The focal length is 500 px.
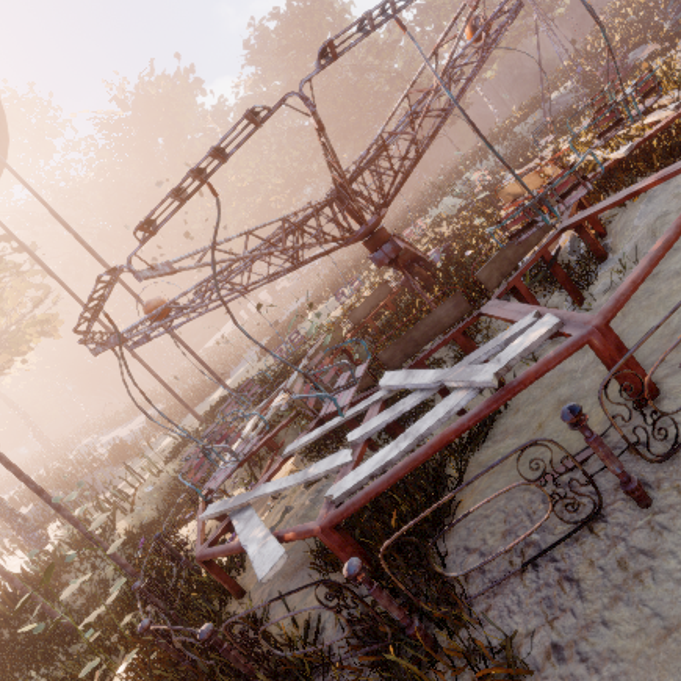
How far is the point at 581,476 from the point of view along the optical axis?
4192 mm

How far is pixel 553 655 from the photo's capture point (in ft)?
10.2

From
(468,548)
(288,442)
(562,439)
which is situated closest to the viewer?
(468,548)

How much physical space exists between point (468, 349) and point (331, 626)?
370 centimetres

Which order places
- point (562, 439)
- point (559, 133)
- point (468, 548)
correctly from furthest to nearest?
point (559, 133), point (562, 439), point (468, 548)

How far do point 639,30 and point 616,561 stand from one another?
3766cm

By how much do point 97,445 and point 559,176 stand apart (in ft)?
154

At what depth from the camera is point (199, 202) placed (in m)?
67.4

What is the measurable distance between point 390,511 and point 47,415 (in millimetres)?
86528

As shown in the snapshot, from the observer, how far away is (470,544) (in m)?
4.56

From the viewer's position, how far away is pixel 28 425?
183 ft

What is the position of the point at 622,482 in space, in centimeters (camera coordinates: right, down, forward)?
(200, 100, 338)

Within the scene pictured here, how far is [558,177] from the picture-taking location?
4.85 metres

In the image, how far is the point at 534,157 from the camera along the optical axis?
2166 centimetres

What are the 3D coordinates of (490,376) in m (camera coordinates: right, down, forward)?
(1.35, 0.31, 4.32)

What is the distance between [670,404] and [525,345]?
1294mm

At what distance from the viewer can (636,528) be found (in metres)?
3.31

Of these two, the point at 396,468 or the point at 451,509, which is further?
the point at 451,509

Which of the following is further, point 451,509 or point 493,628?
point 451,509

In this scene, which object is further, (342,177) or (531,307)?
(342,177)

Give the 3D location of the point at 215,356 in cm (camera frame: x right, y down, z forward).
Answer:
(-1305, 154, 5574)

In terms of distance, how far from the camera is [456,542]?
4.76 metres

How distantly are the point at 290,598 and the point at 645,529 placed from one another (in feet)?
14.4
